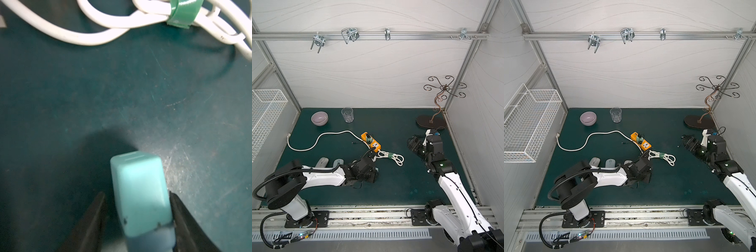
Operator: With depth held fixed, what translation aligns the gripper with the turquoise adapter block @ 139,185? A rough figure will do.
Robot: right 0 centimeters, up 3 centimeters
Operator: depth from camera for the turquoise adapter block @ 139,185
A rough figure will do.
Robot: 7 centimeters
